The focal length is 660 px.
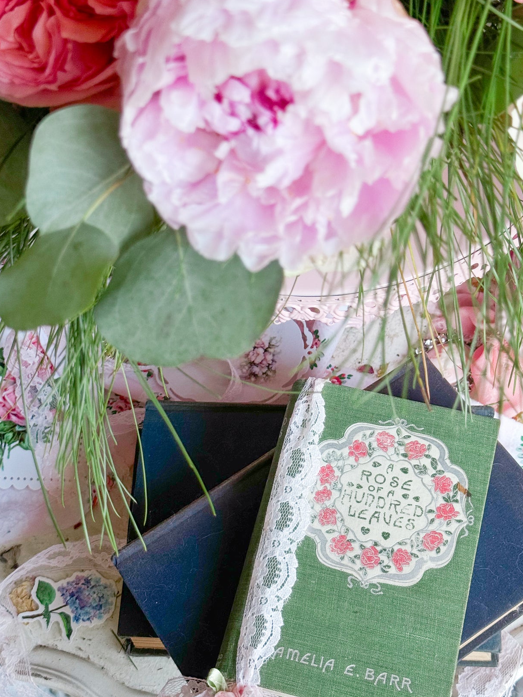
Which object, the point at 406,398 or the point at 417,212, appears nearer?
the point at 417,212

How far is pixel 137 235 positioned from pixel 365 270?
0.29 ft

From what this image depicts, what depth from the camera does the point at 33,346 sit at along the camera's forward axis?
0.51 metres

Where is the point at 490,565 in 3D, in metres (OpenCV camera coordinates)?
(0.15, 0.15, 0.44)

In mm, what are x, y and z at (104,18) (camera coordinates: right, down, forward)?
(-47, -99, 203)

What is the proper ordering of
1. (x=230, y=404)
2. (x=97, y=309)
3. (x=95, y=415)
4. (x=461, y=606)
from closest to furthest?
(x=97, y=309) < (x=95, y=415) < (x=461, y=606) < (x=230, y=404)

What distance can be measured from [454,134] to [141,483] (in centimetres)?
35

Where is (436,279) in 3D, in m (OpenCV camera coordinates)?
(0.10, -0.04, 0.37)

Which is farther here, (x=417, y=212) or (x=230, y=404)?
(x=230, y=404)

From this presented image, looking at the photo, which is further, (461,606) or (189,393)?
(189,393)

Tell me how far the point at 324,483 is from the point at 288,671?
0.12 metres

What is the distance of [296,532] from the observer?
0.42 meters

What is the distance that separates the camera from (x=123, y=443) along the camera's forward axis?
549 millimetres

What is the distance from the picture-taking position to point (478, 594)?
44 centimetres

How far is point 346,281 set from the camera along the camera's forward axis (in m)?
0.29

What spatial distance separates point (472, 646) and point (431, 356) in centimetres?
22

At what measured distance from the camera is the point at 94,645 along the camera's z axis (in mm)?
523

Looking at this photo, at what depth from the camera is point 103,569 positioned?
0.52m

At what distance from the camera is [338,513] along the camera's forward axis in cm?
43

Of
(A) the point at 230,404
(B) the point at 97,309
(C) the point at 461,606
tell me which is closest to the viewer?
(B) the point at 97,309

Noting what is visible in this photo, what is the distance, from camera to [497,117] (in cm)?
24

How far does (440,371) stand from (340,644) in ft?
0.66

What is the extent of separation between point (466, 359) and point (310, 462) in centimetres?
17
